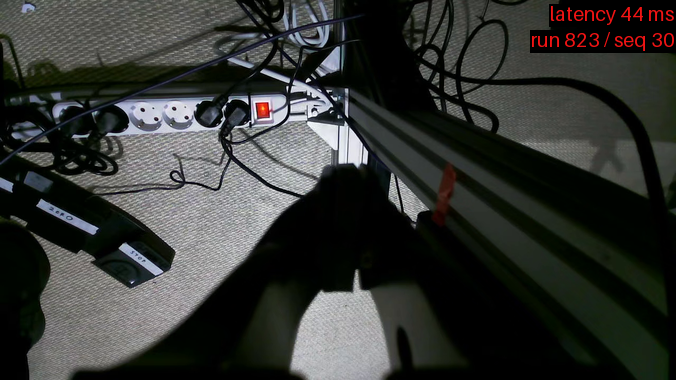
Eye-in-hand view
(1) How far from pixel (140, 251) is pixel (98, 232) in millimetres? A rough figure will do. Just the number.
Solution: 67
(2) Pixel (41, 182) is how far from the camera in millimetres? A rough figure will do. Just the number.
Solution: 415
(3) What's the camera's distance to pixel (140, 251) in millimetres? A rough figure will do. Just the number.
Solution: 480
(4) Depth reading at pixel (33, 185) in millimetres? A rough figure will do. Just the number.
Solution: 410
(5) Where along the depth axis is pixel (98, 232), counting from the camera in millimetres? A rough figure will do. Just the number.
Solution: 455
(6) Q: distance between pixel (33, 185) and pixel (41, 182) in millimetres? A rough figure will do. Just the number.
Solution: 8
